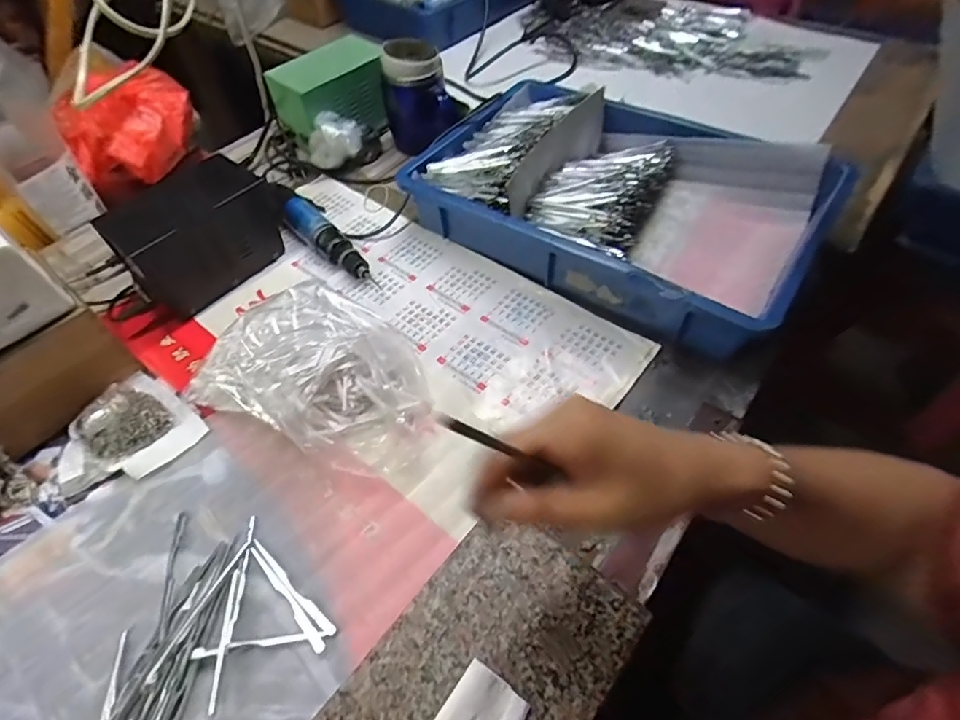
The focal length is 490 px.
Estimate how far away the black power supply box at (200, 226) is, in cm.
55.9
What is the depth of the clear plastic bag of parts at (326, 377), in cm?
45.2
